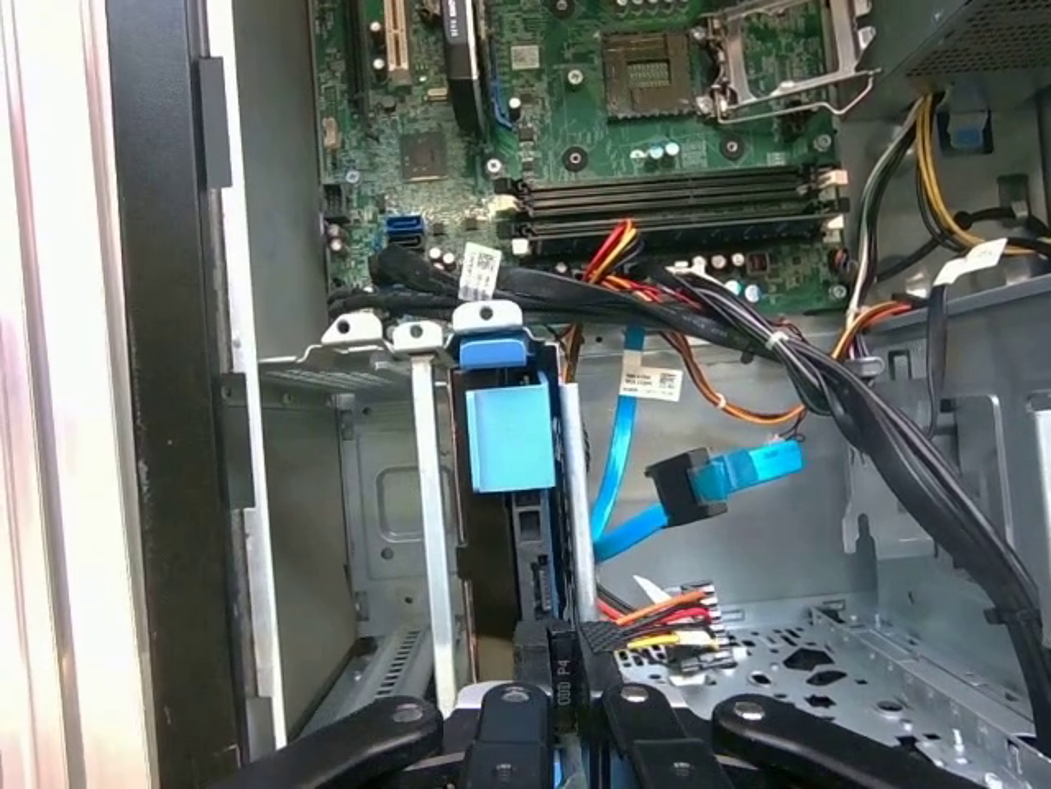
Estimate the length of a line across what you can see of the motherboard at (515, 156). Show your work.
Physical size ≈ 24.4 cm
Edges: (321, 156), (835, 156)
Apparent size = 835 - 321 = 514 px
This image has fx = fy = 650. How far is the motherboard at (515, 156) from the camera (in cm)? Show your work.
Depth = focal length · physical size / apparent size = 650 · 24.4 / 514 = 30.9 cm
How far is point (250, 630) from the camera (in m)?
0.15
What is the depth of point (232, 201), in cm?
15.5
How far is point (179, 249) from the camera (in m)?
0.15
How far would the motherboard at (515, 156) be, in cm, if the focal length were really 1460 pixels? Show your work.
Depth = focal length · physical size / apparent size = 1460 · 24.4 / 514 = 69.3 cm
